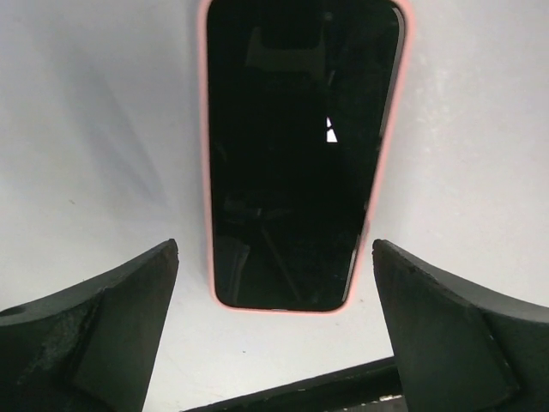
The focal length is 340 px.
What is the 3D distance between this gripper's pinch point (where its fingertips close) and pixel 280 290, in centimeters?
3.5

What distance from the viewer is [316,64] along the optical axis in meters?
0.120

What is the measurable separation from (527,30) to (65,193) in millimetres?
204

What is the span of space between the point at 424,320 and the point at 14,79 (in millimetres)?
171

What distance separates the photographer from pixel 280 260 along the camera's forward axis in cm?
16.4

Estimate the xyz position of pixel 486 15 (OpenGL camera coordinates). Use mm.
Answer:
(77, 71, -122)

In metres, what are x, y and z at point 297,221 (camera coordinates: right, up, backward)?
(0.009, -0.006, -0.153)

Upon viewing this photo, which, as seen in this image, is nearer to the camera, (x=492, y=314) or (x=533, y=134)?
(x=492, y=314)

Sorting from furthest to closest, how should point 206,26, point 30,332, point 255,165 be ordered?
1. point 255,165
2. point 206,26
3. point 30,332

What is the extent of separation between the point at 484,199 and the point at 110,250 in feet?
0.617

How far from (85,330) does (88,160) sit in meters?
0.092

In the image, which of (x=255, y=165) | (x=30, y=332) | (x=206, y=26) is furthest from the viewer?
(x=255, y=165)

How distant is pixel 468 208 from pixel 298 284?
0.092 meters

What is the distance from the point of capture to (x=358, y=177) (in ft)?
0.468

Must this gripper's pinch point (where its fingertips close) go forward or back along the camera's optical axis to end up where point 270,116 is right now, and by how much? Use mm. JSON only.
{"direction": "back", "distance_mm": 20}

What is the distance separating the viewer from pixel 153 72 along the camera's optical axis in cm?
13.0

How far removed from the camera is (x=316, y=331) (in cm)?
20.5

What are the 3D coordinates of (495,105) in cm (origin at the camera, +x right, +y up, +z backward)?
(9.1, 4.3, -13.9)

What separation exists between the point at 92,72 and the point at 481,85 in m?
0.155

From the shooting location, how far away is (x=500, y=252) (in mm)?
177

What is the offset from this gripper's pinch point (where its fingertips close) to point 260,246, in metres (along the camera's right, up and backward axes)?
(-0.006, -0.001, -0.011)

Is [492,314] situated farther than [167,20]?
No

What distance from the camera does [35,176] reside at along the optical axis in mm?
150

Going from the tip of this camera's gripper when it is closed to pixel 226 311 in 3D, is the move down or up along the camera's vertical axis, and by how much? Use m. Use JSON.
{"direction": "down", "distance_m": 0.042}

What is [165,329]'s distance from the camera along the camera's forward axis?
0.201 meters

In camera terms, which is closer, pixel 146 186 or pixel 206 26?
pixel 206 26

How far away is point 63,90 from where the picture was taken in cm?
13.2
